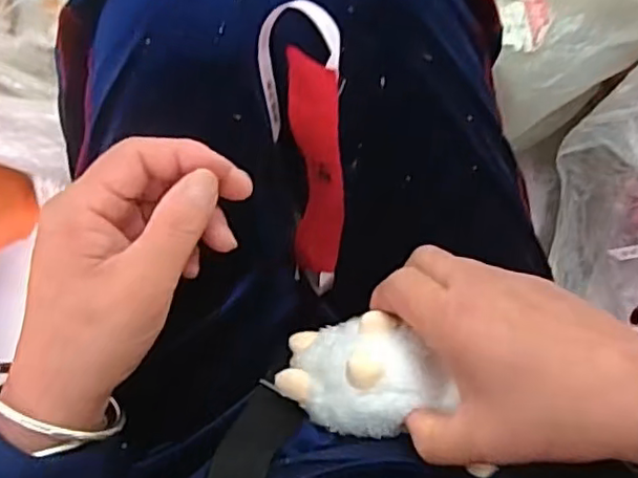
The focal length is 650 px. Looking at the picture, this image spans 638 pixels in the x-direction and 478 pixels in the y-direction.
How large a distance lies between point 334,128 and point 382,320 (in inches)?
4.22

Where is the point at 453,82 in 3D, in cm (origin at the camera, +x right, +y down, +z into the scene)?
(7.3, -8.5, 35.0)

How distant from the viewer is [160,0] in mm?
338

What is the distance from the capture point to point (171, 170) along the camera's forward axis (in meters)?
0.296

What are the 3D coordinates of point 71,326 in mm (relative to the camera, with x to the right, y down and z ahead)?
(-102, 36, 269)

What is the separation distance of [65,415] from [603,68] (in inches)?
20.94

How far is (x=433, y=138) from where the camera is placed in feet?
1.145

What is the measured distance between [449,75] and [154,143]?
0.528ft

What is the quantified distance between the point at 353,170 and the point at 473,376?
0.132m

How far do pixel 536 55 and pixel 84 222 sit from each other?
0.437 m

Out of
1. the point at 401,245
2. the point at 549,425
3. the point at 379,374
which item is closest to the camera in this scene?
the point at 549,425

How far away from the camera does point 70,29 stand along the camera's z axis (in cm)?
35.8

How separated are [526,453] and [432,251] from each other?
112 millimetres

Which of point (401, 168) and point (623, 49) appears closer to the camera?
point (401, 168)

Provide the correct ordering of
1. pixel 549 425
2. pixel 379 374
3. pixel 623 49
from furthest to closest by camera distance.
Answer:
1. pixel 623 49
2. pixel 379 374
3. pixel 549 425

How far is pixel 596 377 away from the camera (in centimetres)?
27.0

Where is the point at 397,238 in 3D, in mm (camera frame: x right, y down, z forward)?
(43, 0, 360)

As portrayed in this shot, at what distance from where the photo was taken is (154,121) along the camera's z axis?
0.344 meters

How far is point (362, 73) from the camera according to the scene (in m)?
0.341

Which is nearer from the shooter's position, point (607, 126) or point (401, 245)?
point (401, 245)

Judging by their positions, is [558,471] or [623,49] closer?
[558,471]

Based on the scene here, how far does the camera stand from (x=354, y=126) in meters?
0.352

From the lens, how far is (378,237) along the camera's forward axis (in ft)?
1.199
